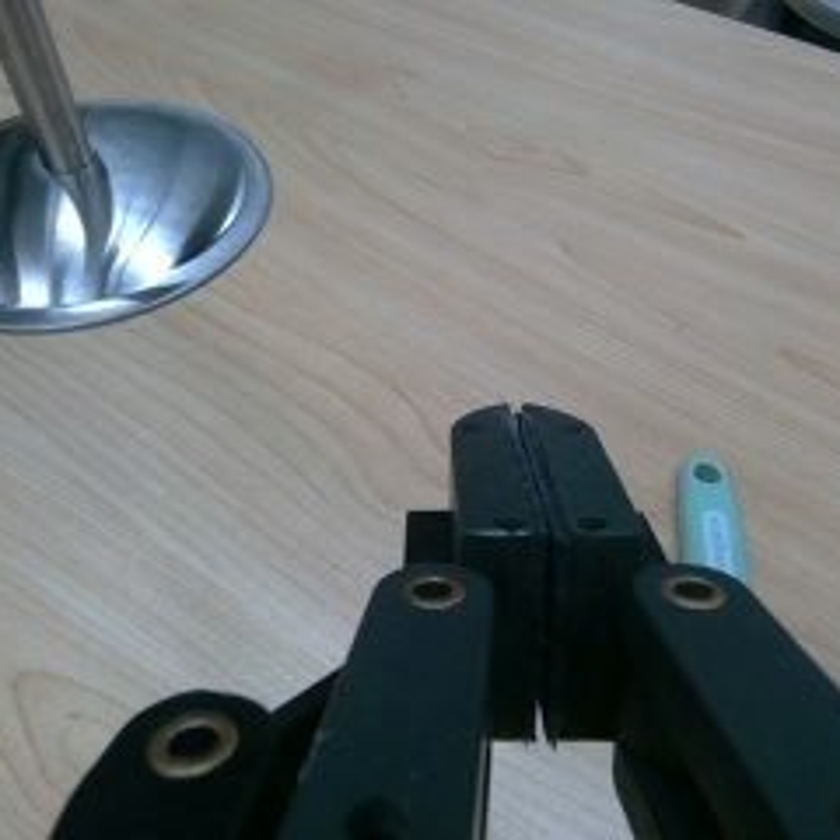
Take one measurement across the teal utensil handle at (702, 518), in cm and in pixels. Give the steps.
True span ~ 1.6 cm
Edges: (680, 518), (740, 518)
Apparent span = 740 - 680 = 60 px
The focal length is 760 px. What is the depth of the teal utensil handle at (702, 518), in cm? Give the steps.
Distance = focal length * true span / apparent span = 760 * 1.6 / 60 = 20.3 cm
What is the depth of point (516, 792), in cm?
17.4
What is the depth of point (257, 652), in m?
0.192
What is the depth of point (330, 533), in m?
0.214
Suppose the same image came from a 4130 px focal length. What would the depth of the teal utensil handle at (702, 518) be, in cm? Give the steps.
Distance = focal length * true span / apparent span = 4130 * 1.6 / 60 = 110.1 cm
